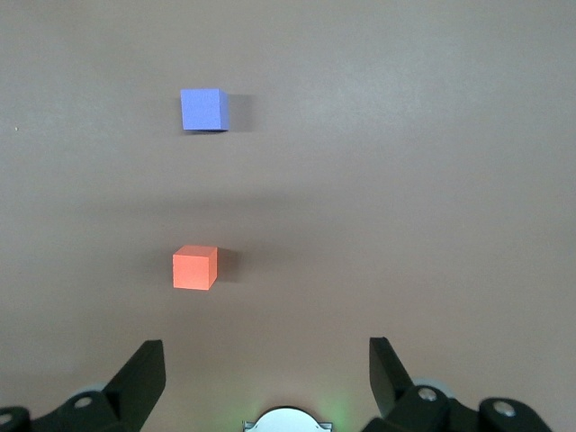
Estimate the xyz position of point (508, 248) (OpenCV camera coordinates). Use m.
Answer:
(0.393, 0.057, 0.621)

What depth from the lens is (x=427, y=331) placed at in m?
0.663

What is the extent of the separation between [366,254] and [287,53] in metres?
0.372

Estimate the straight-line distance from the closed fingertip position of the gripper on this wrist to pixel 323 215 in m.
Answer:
0.471

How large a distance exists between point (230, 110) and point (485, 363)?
0.675 m

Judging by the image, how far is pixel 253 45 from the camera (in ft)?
1.865

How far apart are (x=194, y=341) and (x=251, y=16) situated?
0.603 m

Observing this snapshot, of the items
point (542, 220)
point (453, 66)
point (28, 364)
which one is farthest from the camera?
point (28, 364)

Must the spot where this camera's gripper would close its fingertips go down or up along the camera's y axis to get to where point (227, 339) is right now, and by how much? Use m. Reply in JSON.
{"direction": "down", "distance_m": 0.183}

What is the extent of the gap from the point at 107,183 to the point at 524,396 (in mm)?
901

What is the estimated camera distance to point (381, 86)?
572 millimetres

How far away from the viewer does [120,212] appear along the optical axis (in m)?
0.644

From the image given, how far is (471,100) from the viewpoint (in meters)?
0.570

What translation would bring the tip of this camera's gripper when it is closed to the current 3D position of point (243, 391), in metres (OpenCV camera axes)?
(-0.086, 0.300, 0.550)

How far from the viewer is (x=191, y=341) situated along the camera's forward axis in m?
0.695

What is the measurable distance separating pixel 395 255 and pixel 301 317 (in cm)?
21.4

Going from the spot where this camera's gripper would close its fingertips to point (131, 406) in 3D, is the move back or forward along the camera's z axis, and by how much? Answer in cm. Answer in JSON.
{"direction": "back", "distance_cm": 4.5}

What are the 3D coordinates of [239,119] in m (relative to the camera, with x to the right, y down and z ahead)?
(-0.086, -0.168, 0.596)

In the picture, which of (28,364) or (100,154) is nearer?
(100,154)

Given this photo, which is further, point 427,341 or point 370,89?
point 427,341

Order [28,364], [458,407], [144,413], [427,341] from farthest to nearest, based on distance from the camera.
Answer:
[28,364] → [427,341] → [144,413] → [458,407]

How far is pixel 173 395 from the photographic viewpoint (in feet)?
2.379

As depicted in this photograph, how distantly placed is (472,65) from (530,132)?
0.150 m

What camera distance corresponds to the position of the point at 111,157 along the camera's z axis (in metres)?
0.622

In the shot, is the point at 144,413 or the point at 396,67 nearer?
the point at 144,413

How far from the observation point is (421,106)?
57.6 cm

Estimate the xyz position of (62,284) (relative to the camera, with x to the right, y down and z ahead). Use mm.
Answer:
(-451, 133, 683)
